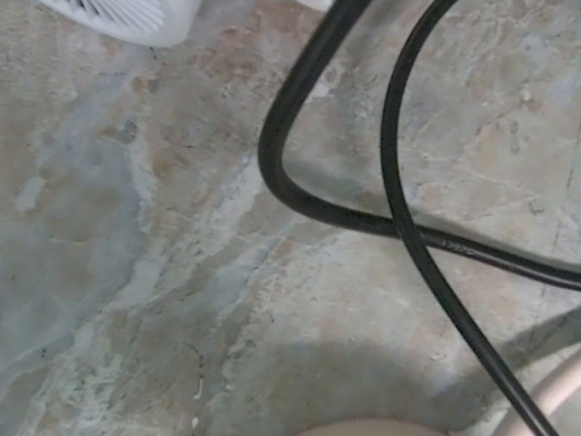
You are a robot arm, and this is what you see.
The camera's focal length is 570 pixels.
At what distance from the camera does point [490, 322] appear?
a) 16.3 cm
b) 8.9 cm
a

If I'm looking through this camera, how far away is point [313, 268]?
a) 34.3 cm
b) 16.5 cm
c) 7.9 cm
b

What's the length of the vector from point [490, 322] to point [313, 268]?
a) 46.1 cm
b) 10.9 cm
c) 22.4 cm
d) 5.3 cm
d

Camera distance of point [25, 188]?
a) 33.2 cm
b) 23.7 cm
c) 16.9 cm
c

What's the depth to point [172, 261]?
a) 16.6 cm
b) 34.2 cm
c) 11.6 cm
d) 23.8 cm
a

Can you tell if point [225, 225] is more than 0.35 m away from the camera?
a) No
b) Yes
a

